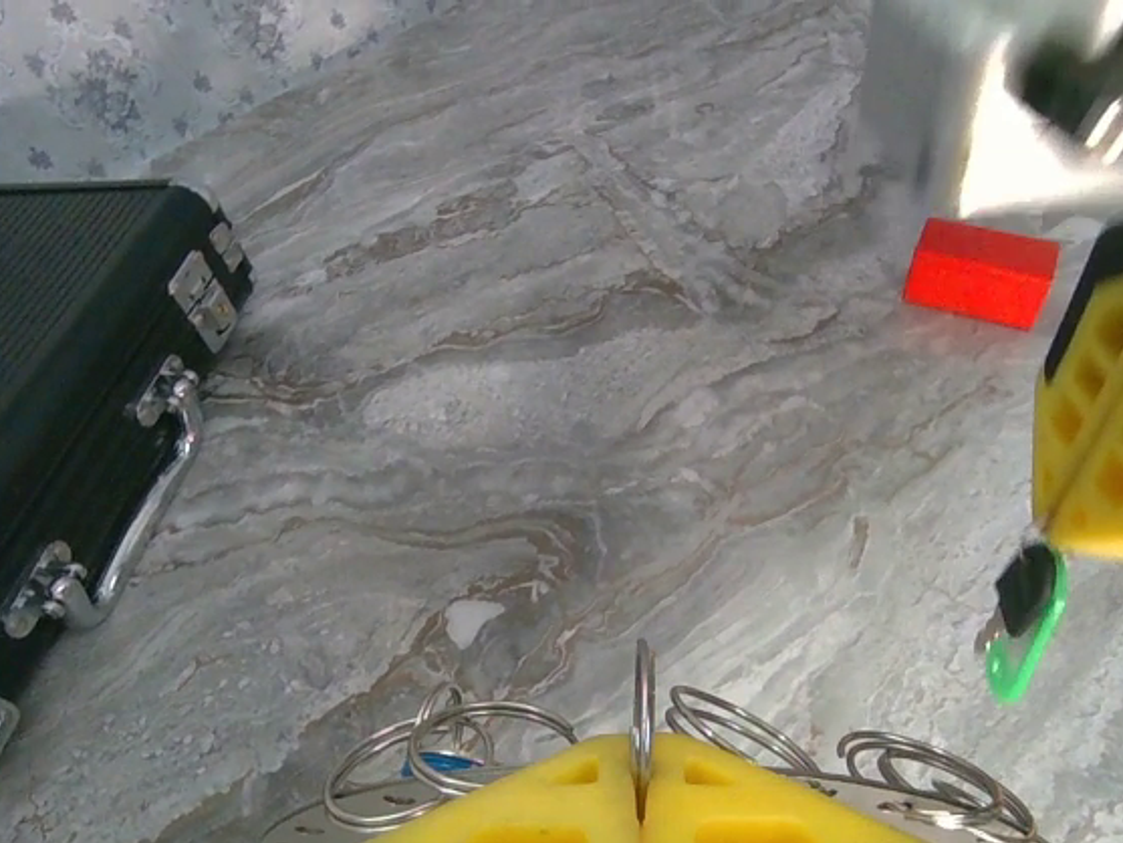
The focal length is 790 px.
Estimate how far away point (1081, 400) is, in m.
0.165
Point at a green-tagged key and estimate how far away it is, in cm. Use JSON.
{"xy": [1015, 636], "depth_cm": 19.0}
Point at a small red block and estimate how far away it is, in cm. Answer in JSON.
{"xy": [984, 273], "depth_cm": 35.1}
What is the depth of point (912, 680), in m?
0.265
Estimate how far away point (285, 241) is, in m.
0.442
